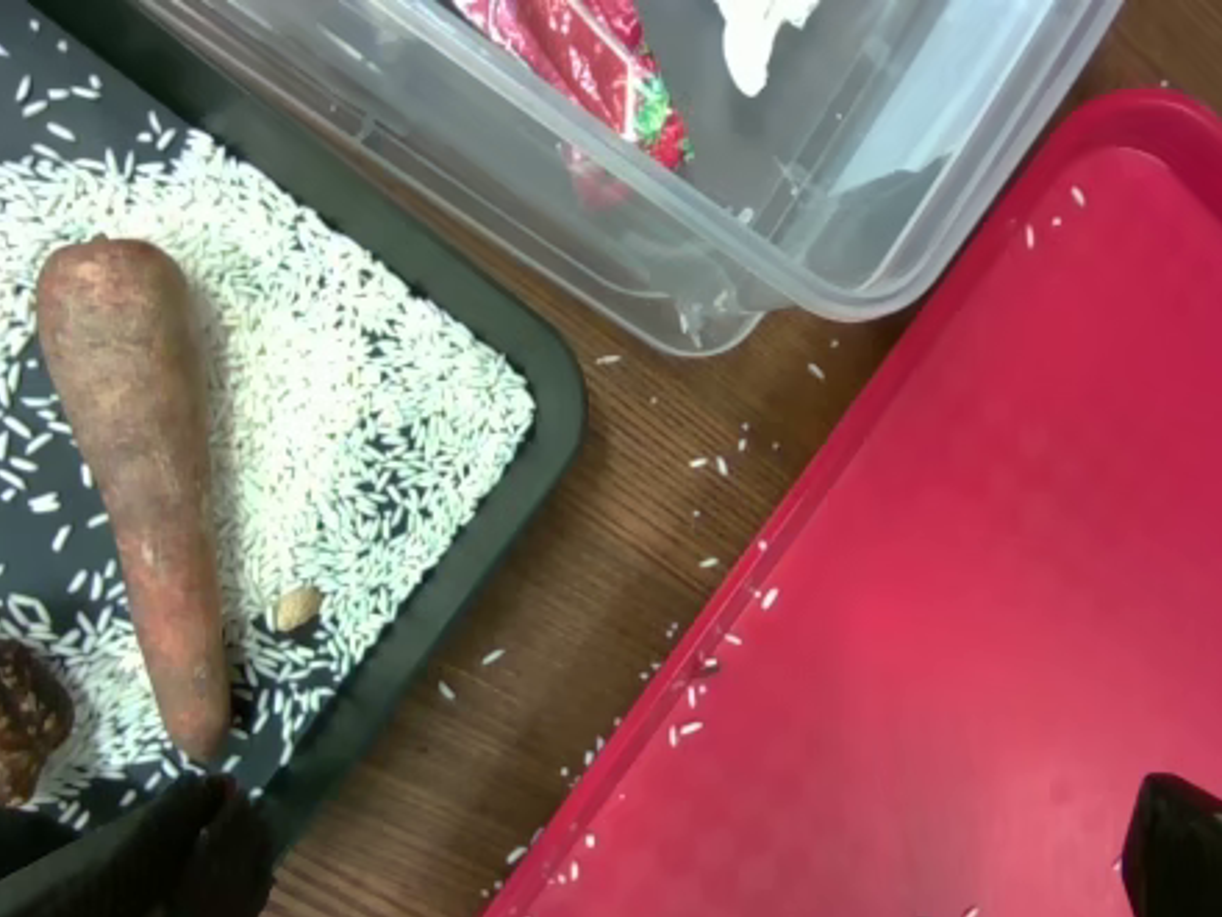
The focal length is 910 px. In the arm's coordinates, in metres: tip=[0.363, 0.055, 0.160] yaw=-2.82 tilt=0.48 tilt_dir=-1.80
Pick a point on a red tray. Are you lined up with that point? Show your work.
Red tray: at (1159, 543)
Going straight down, the gripper lands at: (535, 591)
Error right in the picture ≈ 0.215 m
Error up in the picture ≈ 0.010 m
Picture right, in the arm's axes = (cos(yaw), sin(yaw)) = (cos(-2.82), sin(-2.82)) = (-0.949, -0.316)
Picture up, in the arm's axes = (-sin(yaw), cos(yaw)) = (0.316, -0.949)
Move = error right × picture right + error up × picture up = 0.215 × (-0.949, -0.316) + 0.010 × (0.316, -0.949) = (-0.201, -0.077) m
Target = tip + move = (0.363, 0.055) + (-0.201, -0.077) = (0.162, -0.022) m
Distance to move = √((-0.201)² + (-0.077)²) = 0.215 m
Lined up (within 0.02 m)? 0.215 ≥ 0.02, so no
